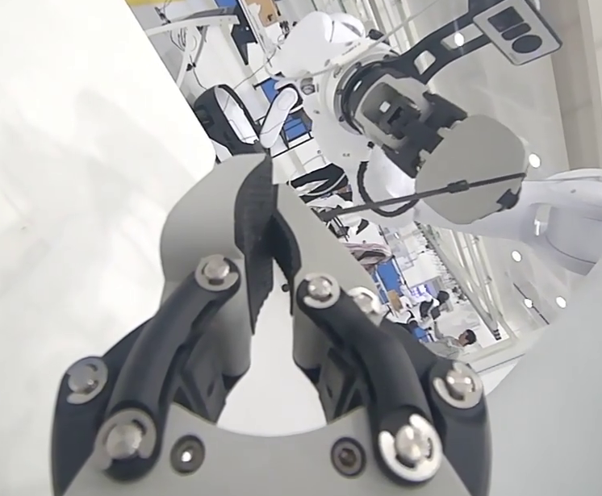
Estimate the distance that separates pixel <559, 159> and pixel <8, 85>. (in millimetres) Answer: 6170
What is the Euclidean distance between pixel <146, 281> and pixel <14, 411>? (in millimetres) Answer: 170
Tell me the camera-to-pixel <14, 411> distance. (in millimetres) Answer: 197
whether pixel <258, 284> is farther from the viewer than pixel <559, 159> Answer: no
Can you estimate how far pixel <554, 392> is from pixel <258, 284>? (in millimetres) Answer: 379
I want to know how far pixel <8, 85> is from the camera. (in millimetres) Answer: 266
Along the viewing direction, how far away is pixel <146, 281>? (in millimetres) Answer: 357
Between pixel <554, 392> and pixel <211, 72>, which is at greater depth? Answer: pixel <211, 72>
